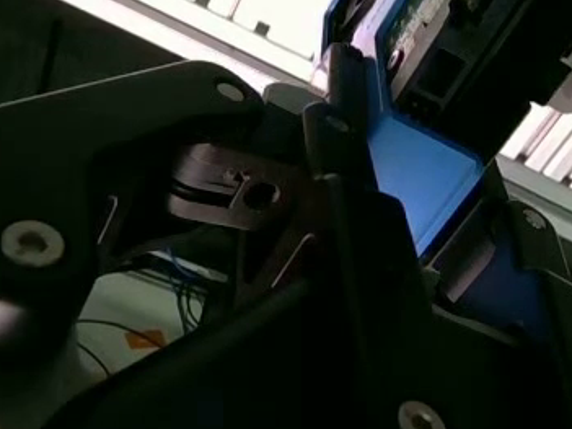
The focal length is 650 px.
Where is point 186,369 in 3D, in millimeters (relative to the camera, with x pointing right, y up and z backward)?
(-10, -16, -70)

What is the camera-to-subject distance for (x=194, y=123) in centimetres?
10.3

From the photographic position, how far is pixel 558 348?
0.09 metres

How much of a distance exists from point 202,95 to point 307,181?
0.02m

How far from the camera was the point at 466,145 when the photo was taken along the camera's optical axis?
0.432ft

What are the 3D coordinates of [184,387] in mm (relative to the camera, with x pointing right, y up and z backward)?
(-10, -17, -68)

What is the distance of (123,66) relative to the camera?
51.99 inches

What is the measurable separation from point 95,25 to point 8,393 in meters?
1.31

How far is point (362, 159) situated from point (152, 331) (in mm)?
1482

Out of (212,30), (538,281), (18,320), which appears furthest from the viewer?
(212,30)

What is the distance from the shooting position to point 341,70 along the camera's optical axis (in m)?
0.14

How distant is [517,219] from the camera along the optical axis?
4.67 inches

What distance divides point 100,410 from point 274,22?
1.195 feet

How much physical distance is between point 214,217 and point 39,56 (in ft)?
4.41

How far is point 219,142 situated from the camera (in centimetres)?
10.7

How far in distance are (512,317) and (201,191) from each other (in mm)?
55

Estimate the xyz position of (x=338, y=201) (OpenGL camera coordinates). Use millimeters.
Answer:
(8, 2, -93)

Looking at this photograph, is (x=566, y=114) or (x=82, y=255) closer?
(x=82, y=255)

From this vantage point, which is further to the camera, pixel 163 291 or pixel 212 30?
pixel 163 291

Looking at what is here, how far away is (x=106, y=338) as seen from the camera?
1.55 m

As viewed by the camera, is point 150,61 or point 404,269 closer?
point 404,269

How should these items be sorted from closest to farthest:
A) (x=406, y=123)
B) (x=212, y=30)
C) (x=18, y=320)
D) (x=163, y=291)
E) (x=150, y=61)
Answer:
1. (x=18, y=320)
2. (x=406, y=123)
3. (x=212, y=30)
4. (x=150, y=61)
5. (x=163, y=291)

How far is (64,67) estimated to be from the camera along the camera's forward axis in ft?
4.38
